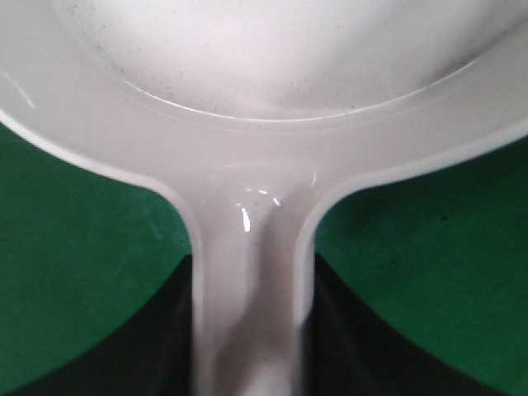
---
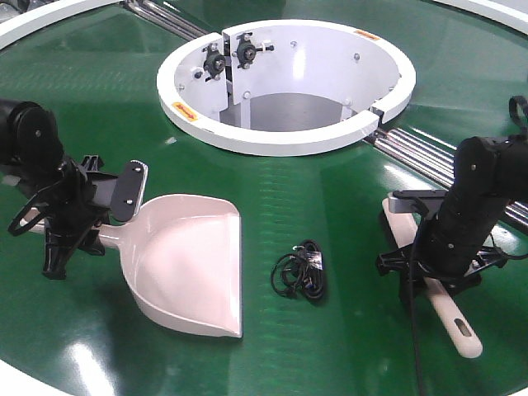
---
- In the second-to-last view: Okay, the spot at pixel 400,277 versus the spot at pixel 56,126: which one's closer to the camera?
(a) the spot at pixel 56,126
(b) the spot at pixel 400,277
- (a)
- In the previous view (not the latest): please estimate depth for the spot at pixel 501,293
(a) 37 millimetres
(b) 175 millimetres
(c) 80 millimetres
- (b)
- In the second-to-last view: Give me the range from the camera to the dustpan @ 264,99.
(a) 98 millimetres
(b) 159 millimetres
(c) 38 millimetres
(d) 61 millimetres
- (b)
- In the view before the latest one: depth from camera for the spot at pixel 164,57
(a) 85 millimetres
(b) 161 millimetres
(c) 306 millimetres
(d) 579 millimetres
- (b)
